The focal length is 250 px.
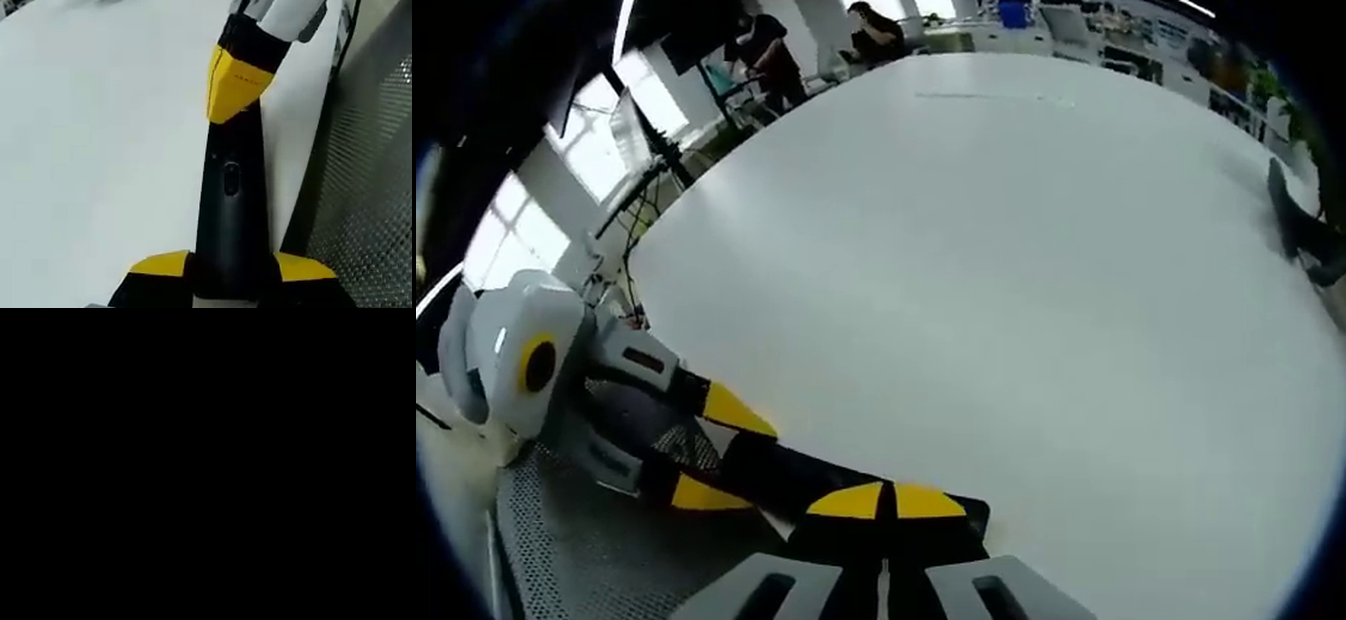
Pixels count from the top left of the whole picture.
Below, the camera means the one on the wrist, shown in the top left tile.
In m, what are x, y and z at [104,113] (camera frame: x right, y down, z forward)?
(-0.095, -0.035, 0.220)

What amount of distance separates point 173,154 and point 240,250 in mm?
95

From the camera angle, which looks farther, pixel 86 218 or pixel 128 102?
pixel 128 102

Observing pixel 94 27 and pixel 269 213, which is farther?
pixel 94 27

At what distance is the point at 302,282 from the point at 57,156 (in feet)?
0.665

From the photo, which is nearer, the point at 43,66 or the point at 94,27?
the point at 43,66

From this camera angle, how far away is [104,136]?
203 millimetres

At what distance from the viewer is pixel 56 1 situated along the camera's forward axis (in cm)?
58.1

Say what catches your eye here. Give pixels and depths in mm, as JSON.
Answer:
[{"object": "dark remote control", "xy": [228, 214], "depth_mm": 118}, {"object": "white table", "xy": [55, 166], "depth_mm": 187}]

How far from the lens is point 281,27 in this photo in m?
0.102

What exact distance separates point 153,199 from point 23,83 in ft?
0.943

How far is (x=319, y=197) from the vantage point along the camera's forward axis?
0.153m

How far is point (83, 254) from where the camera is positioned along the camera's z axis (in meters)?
0.141

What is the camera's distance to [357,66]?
0.188m

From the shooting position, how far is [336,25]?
0.295 meters

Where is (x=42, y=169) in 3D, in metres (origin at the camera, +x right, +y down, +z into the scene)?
(-0.143, 0.017, 0.186)

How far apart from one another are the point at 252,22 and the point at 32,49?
440mm

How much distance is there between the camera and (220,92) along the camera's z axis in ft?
0.451
